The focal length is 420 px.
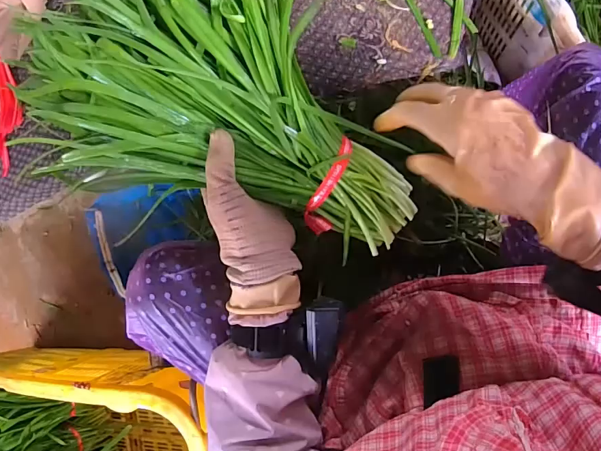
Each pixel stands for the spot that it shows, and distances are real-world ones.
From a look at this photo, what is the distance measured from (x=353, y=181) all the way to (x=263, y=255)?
105mm

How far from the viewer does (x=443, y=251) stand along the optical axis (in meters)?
0.543

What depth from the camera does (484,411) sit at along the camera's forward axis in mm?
215

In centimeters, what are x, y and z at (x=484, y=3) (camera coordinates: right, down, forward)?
(32.1, -35.9, 57.6)

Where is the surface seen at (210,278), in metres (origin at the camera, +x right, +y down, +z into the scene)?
(-0.086, 0.051, 0.396)

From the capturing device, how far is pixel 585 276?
0.258 metres

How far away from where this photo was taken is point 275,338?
1.163 ft

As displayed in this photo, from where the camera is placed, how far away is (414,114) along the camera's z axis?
301 mm

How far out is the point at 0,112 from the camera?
431mm

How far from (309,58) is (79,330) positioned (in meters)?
0.793

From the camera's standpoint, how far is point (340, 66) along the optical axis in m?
0.402

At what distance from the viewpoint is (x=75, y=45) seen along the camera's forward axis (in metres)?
0.321

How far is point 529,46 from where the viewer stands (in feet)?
1.728

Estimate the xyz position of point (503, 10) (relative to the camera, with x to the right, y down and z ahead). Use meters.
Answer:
(0.328, -0.326, 0.533)
